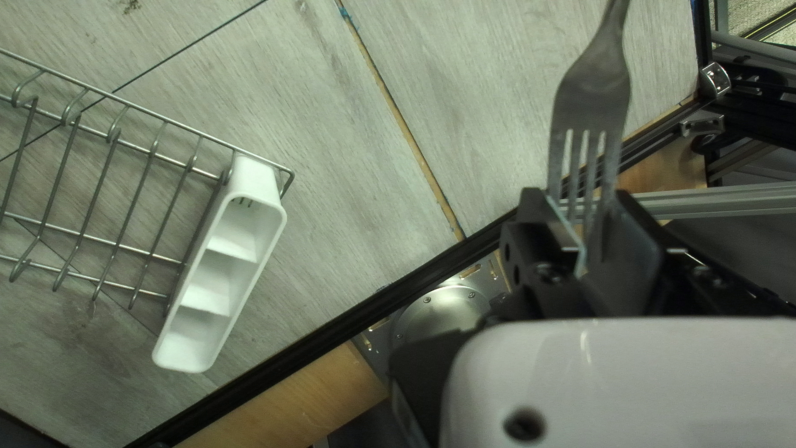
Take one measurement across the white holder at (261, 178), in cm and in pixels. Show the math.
True size ≈ 17.4 cm
Edges: (171, 369), (271, 166)
Apparent size = √((271 − 171)² + (369 − 166)²) = 226 px
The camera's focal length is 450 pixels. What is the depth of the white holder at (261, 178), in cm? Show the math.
Distance = focal length × true size / apparent size = 450 × 17.4 / 226 = 34.6 cm
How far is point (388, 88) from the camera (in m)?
0.40
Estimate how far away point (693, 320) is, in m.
0.08
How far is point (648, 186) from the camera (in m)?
0.54
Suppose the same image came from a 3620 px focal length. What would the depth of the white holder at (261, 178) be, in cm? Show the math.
Distance = focal length × true size / apparent size = 3620 × 17.4 / 226 = 278.7 cm
